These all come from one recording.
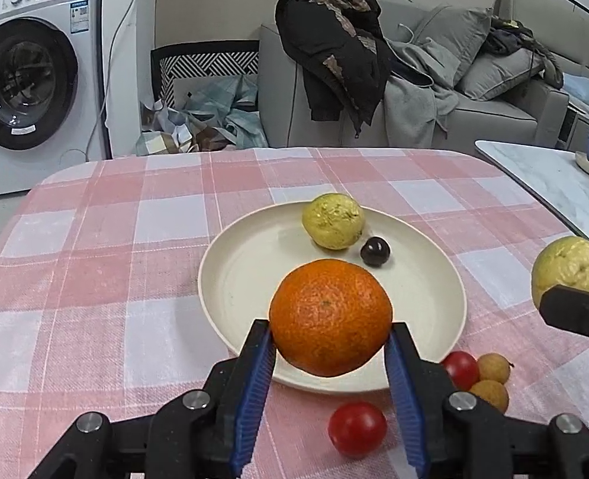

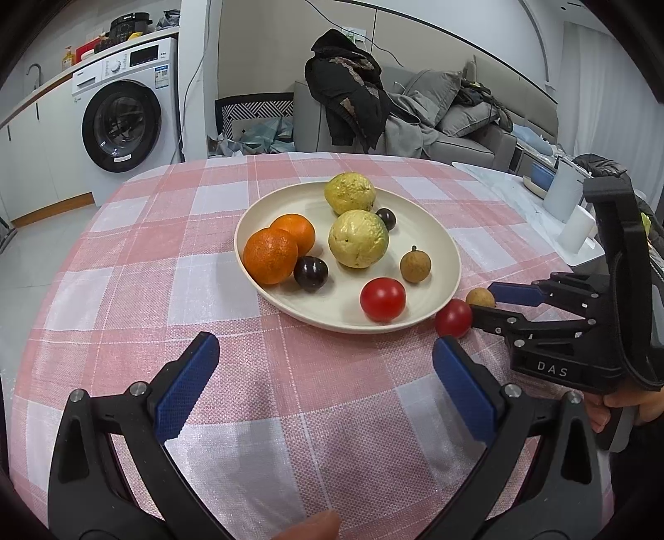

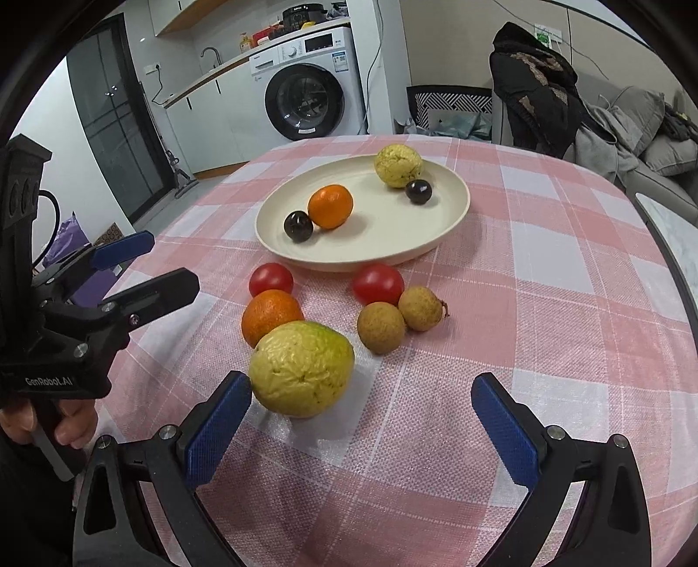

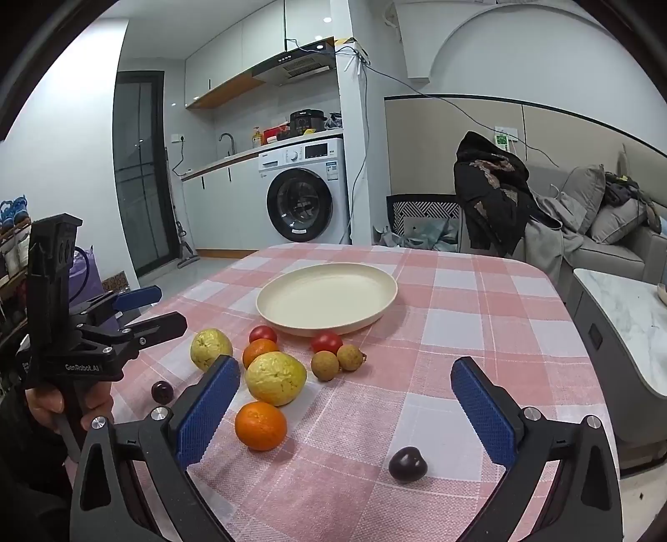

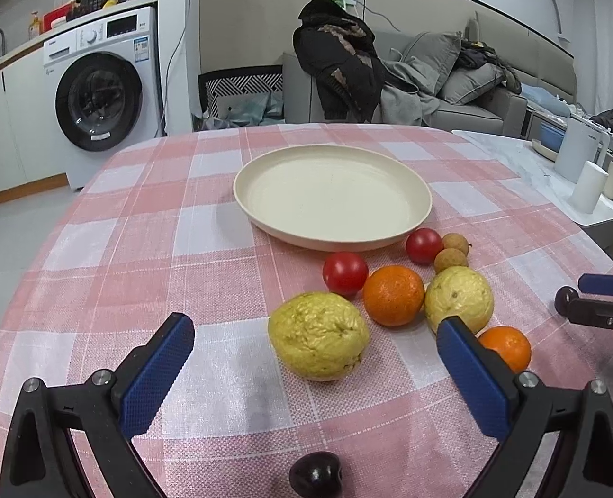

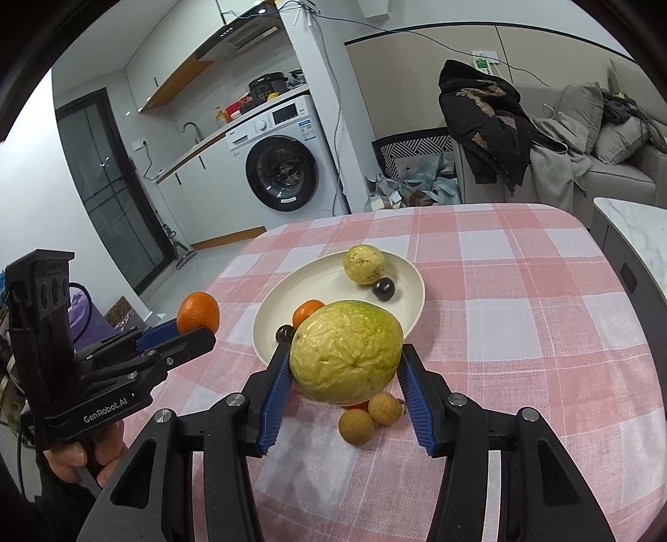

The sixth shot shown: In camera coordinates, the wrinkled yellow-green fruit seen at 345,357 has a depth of 9.8 centimetres.
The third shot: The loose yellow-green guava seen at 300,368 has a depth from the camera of 11.6 centimetres.
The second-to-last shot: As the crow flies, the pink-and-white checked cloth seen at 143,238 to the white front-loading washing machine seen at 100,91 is 157.9 centimetres.
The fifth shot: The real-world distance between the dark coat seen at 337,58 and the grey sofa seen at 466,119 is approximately 96.8 centimetres.
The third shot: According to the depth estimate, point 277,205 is 27.8 centimetres from the camera.
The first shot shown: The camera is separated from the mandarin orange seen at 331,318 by 10.9 centimetres.
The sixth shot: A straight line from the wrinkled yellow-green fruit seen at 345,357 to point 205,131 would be 283.7 centimetres long.
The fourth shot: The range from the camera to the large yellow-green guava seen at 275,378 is 20.4 centimetres.
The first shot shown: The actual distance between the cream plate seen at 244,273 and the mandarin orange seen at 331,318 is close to 26.0 centimetres.
